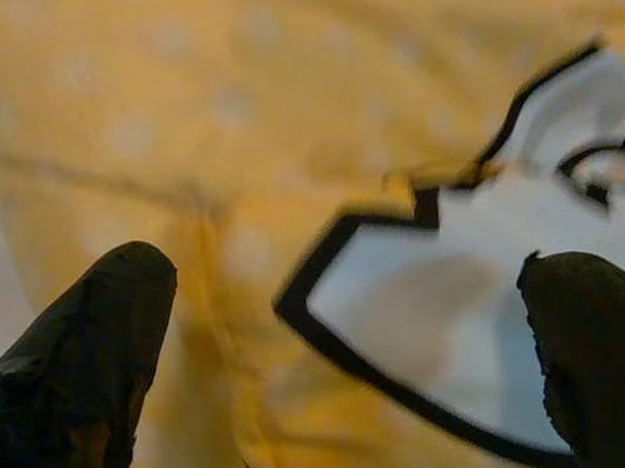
How far back from the lens is pixel (597, 314) in inches?
3.2 inches

Of pixel (32, 90) and pixel (606, 141), which one is farther from the camera?
pixel (606, 141)

what is distance of pixel (253, 67) to the camera
(in inches)
5.8 inches

How far from the camera would you say pixel (191, 151) is in inches?
5.3 inches

Pixel (222, 453) — depth in inches?
4.8 inches

